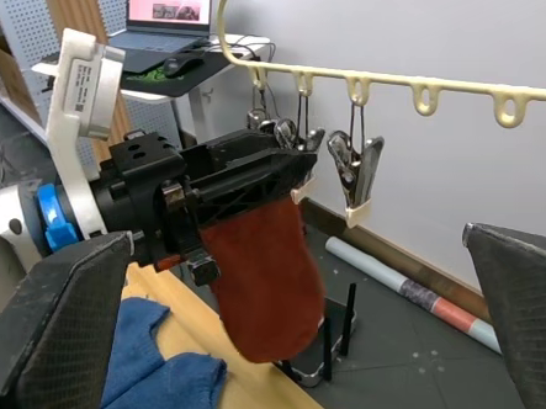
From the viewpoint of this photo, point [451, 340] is 46.4 inches away.
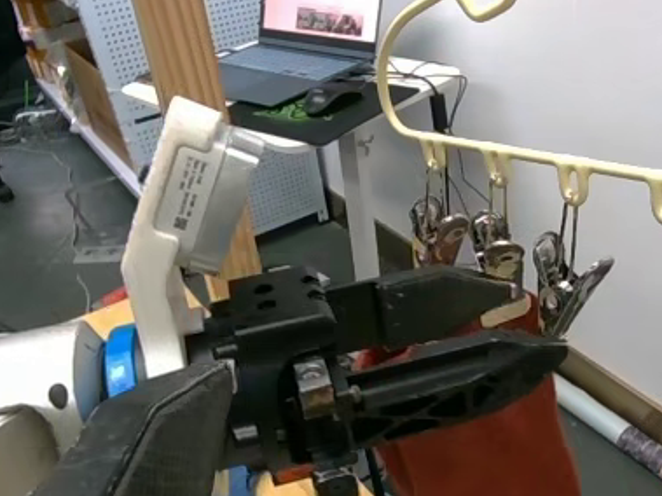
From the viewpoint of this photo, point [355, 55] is 52.7 inches away.
